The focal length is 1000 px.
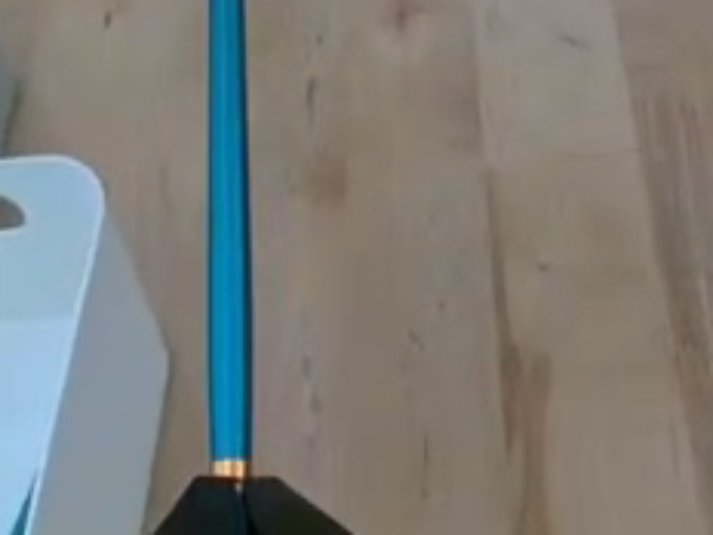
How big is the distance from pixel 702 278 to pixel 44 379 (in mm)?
210

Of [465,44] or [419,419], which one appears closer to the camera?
[419,419]

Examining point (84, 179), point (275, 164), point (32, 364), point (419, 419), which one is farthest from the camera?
point (275, 164)

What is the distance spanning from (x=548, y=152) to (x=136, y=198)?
14.7cm

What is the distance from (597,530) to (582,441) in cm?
2.6

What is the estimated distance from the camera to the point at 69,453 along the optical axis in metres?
0.242

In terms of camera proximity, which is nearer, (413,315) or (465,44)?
(413,315)

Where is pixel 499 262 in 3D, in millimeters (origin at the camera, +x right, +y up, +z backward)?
(43, 1, -333)

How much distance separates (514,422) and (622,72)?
0.134 metres

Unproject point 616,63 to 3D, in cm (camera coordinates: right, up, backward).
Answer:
(8.4, 6.8, -36.9)

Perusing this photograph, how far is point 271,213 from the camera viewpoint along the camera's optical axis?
36.1cm

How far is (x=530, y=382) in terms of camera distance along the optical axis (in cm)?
30.9

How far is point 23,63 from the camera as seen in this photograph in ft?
1.414

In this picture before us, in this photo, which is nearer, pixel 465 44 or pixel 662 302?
pixel 662 302

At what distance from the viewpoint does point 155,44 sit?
16.56 inches

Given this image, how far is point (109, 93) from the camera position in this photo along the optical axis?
410 mm

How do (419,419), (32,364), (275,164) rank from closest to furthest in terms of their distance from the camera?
(419,419)
(32,364)
(275,164)

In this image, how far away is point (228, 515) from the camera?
0.093 metres

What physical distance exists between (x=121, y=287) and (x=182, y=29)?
0.177 metres

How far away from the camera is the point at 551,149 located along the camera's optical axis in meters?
0.354

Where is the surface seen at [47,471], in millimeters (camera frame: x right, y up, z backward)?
(-74, -49, -228)

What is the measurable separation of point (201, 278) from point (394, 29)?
4.93 inches

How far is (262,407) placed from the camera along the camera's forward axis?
0.319 meters
